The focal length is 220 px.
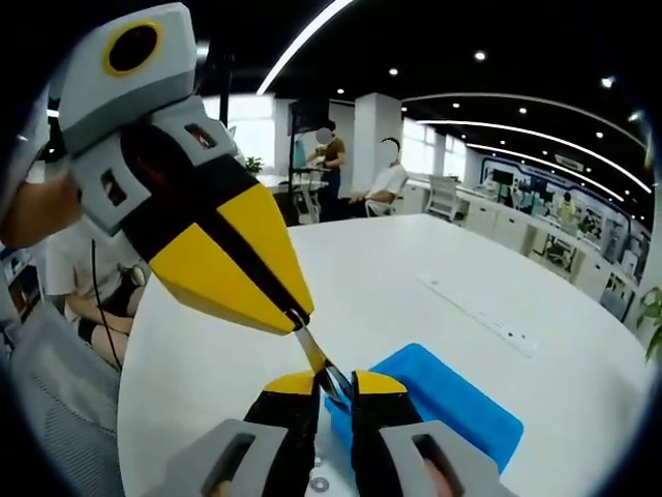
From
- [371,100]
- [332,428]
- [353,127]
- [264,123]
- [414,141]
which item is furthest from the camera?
[414,141]

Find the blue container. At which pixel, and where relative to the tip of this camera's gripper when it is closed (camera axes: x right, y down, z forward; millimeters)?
(445, 407), offset (119, 100, 54)

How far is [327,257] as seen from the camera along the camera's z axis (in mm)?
532

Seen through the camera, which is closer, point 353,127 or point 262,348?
point 262,348

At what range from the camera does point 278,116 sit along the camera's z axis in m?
3.406

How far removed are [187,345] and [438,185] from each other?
2.920m

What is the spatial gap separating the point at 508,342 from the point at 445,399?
20.0 centimetres

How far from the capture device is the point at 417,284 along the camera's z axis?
437mm

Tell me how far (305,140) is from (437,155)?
14.285ft

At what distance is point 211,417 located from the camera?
16.3 centimetres

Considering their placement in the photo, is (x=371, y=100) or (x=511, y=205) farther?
(x=511, y=205)

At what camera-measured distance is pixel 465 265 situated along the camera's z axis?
525mm

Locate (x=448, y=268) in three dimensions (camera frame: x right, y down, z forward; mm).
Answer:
(292, 18, 506)

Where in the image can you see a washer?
(319, 483)

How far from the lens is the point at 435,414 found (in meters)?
0.179

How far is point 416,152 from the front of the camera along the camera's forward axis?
4.569 metres

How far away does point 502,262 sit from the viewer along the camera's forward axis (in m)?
0.561

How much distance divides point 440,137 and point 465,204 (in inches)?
143.68

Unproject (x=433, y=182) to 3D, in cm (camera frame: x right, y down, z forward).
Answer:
(129.9, -102.9, 250.7)
